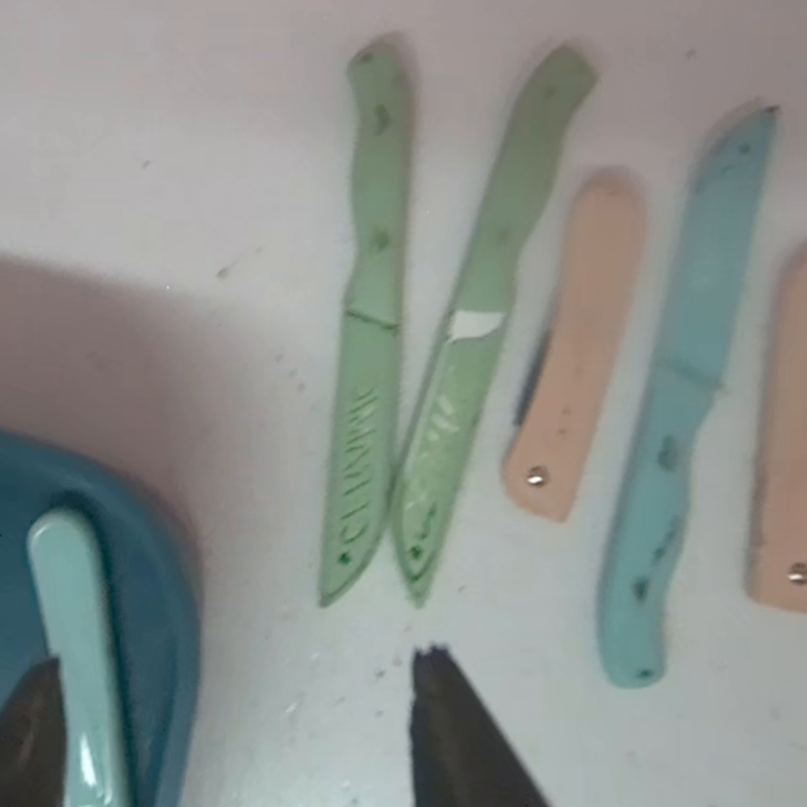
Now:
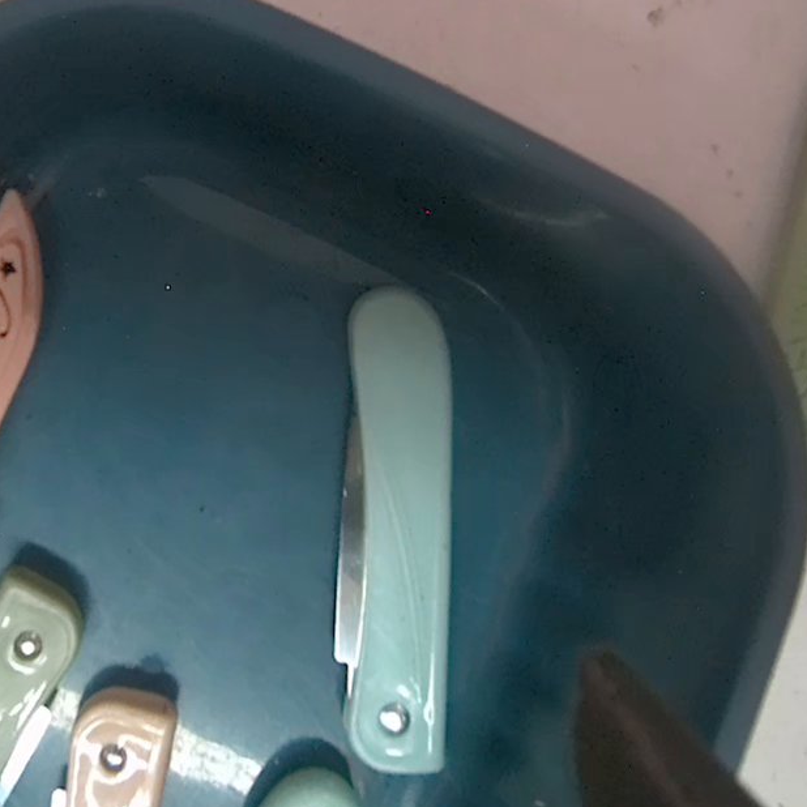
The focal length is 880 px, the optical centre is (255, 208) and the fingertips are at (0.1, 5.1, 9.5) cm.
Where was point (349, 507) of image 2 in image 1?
[42, 673]
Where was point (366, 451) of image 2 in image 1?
[49, 632]
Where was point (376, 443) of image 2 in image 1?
[53, 626]
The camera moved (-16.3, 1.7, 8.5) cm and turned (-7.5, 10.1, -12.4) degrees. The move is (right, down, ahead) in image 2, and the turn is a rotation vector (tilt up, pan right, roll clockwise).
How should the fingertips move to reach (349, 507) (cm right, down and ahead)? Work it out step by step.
Same point in image 1: (42, 673)
Lens distortion: small
Corrected for the turn = (42, 673) rotated by (7.5, -10.1, 12.4) degrees = (-200, 488)
Disparity in x = -200 − 349 = -549 px
Pixels from centre = -200 − 255 = -455 px
Depth = (focal length × move right − pixels from centre × move ahead) / disparity = (880 × (-16.3) − (-455) × 8.5) / (-549) = (-14344 − (-3867.5)) / (-549) = -10476.5 / (-549) = 19.1 cm
Right of the camera ≈ 2.0 cm
Down from the camera ≈ 6.1 cm
Offset = (right, down, depth) − fingertips = (2.0, 6.1, 19.1) − (0.1, 5.1, 9.5) = (1.9, 1.0, 9.6) cm
Between the fingers? no
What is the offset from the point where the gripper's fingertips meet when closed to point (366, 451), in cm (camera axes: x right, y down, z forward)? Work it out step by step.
Same point in image 1: (49, 632)
Lens distortion: small
Corrected for the turn = (49, 632) rotated by (7.5, -10.1, 12.4) degrees = (-185, 451)
Disparity in x = -185 − 366 = -551 px
Pixels from centre = -185 − 255 = -440 px
Depth = (focal length × move right − pixels from centre × move ahead) / disparity = (880 × (-16.3) − (-440) × 8.5) / (-551) = (-14344 − (-3740)) / (-551) = -10604 / (-551) = 19.2 cm
Right of the camera ≈ 2.4 cm
Down from the camera ≈ 4.9 cm
Offset = (right, down, depth) − fingertips = (2.4, 4.9, 19.2) − (0.1, 5.1, 9.5) = (2.3, -0.2, 9.7) cm
Between the fingers? no
